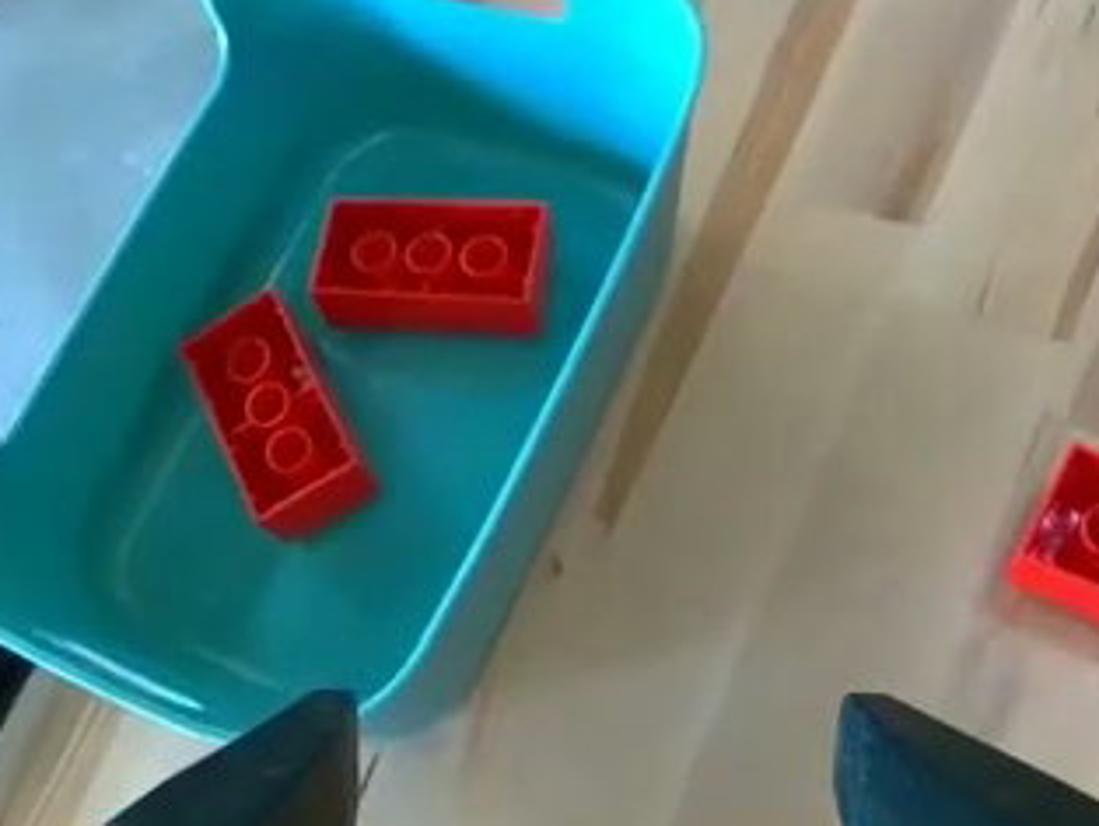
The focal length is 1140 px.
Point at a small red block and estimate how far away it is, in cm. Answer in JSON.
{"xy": [278, 421], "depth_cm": 30.6}
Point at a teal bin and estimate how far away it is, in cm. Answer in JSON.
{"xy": [393, 92], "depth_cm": 33.8}
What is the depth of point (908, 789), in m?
0.090
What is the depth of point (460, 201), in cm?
31.4
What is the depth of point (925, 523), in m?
0.284
